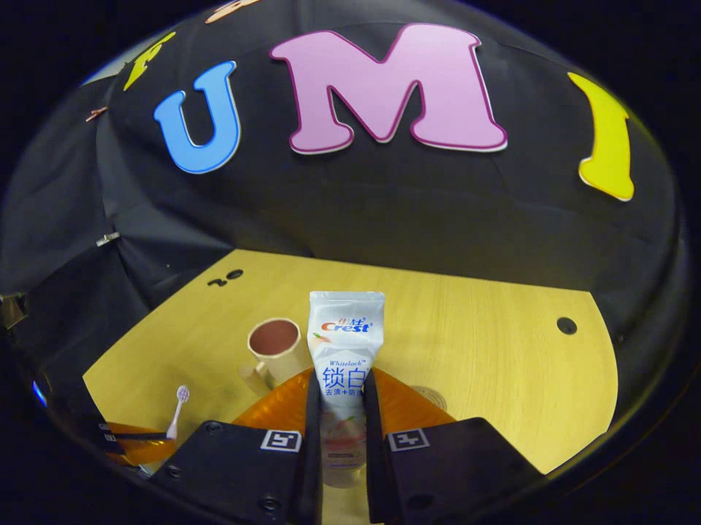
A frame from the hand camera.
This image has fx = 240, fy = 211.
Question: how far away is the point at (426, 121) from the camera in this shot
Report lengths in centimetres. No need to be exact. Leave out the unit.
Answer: 29

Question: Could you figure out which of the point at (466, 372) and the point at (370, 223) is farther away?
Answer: point at (370, 223)

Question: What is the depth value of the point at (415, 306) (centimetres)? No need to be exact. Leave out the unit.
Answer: 46

